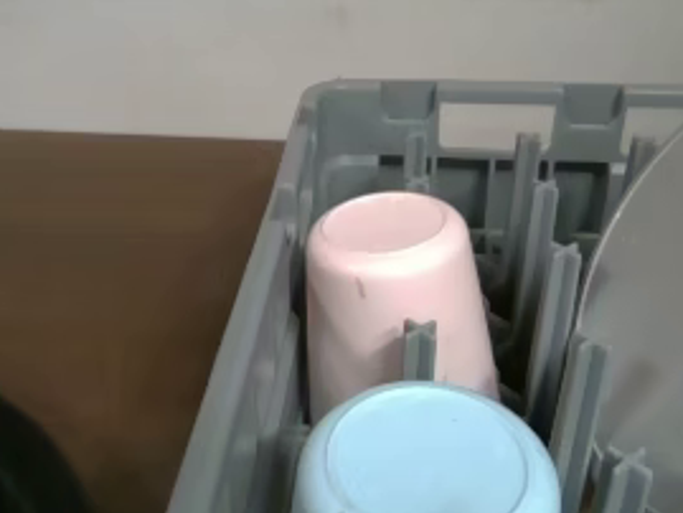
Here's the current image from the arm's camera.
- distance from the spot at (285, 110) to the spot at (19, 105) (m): 0.219
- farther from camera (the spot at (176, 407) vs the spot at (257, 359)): spot at (176, 407)
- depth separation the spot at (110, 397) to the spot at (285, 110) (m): 0.251
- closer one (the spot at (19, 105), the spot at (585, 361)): spot at (585, 361)
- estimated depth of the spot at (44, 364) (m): 0.396
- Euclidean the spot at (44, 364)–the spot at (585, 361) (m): 0.260
